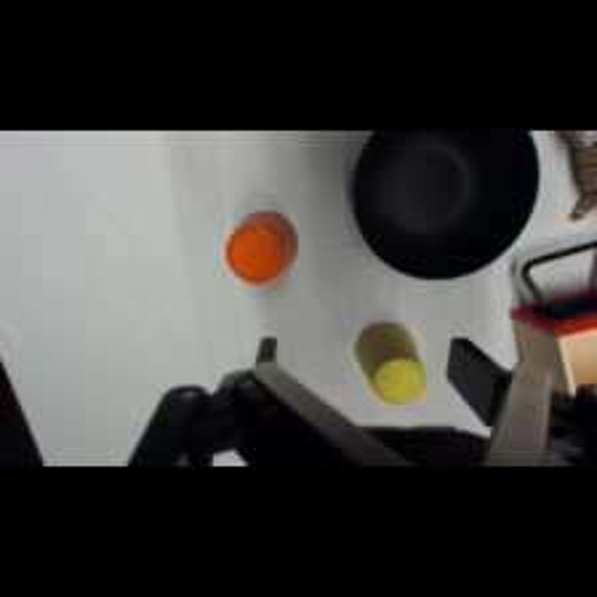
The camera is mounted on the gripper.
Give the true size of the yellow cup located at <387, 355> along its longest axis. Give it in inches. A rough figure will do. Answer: approx. 4 in
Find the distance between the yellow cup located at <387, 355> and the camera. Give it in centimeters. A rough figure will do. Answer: approx. 36 cm
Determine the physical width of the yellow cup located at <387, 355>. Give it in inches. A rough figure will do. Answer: approx. 2 in
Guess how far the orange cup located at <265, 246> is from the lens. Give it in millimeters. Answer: approx. 314 mm
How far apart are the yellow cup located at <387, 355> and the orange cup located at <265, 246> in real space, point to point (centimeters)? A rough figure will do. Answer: approx. 18 cm
